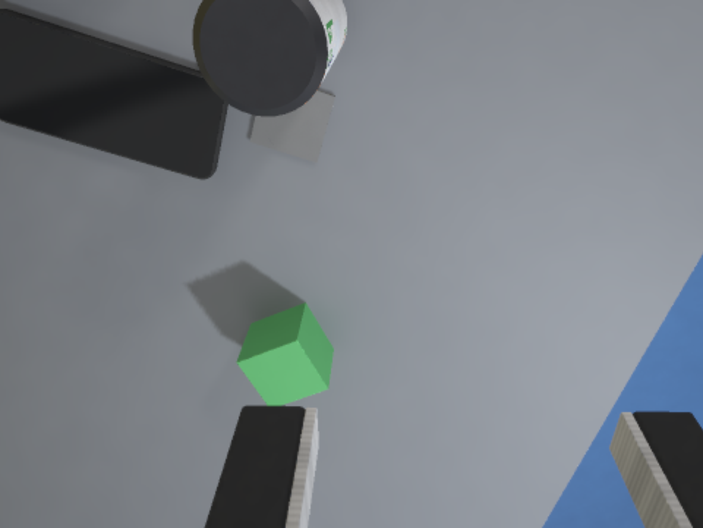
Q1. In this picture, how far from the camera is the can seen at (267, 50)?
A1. ~211 millimetres

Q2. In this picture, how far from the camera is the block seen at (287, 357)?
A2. ~390 millimetres

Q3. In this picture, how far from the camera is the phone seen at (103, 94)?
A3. ~349 millimetres

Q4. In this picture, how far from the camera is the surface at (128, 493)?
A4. ~545 millimetres

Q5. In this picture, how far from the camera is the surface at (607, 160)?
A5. ~358 millimetres

